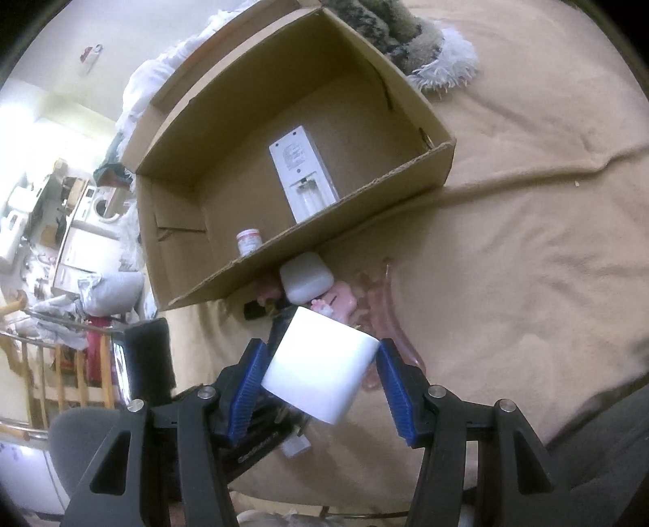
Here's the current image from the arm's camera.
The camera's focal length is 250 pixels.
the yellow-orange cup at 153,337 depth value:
can't see any yellow-orange cup
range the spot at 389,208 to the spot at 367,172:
45 millimetres
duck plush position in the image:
not in the image
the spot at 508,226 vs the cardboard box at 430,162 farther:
the spot at 508,226
